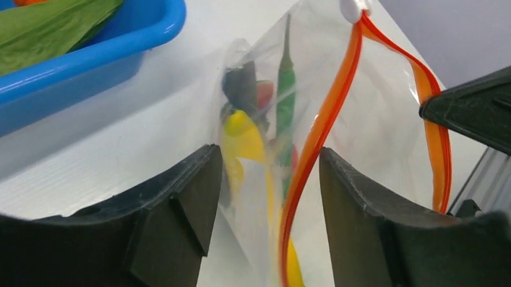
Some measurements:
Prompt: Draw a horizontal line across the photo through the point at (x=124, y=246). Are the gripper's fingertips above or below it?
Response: above

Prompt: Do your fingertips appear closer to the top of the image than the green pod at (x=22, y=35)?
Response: no

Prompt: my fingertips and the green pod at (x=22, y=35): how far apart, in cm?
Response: 24.5

